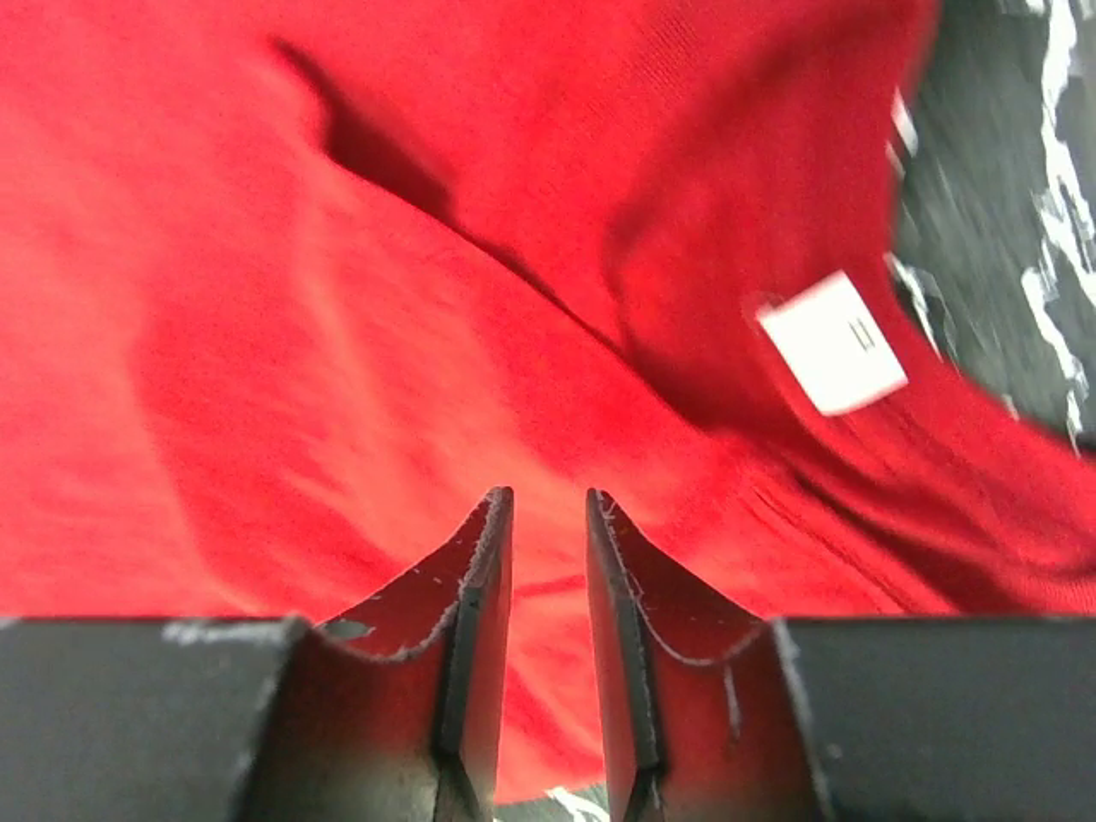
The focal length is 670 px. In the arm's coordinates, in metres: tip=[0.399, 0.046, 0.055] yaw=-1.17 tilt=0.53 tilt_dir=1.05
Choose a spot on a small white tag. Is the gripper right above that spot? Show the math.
Small white tag: at (824, 333)
Where the gripper would land: (597, 427)
Offset right in the image ~ 0.053 m
Offset up in the image ~ 0.033 m
Image right, in the arm's axes = (cos(yaw), sin(yaw)) = (cos(-1.17), sin(-1.17)) = (0.390, -0.921)
Image up, in the arm's axes = (-sin(yaw), cos(yaw)) = (0.921, 0.390)
Move = offset right * image right + offset up * image up = 0.053 * (0.390, -0.921) + 0.033 * (0.921, 0.390) = (0.051, -0.036) m
Goal = tip + move = (0.399, 0.046) + (0.051, -0.036) = (0.450, 0.010) m
Length of the move = sqrt(0.051**2 + (-0.036)**2) = 0.062 m
Lined up (within 0.02 m)? 0.062 >= 0.02, so no
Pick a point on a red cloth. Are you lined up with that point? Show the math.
Red cloth: at (355, 264)
Where the gripper would land: (597, 427)
Offset right in the image ~ -0.073 m
Offset up in the image ~ 0.040 m
Image right, in the arm's axes = (cos(yaw), sin(yaw)) = (cos(-1.17), sin(-1.17)) = (0.390, -0.921)
Image up, in the arm's axes = (-sin(yaw), cos(yaw)) = (0.921, 0.390)
Move = offset right * image right + offset up * image up = -0.073 * (0.390, -0.921) + 0.040 * (0.921, 0.390) = (0.008, 0.083) m
Goal = tip + move = (0.399, 0.046) + (0.008, 0.083) = (0.407, 0.129) m
Length of the move = sqrt(0.008**2 + 0.083**2) = 0.083 m
Lined up (within 0.02 m)? 0.083 >= 0.02, so no
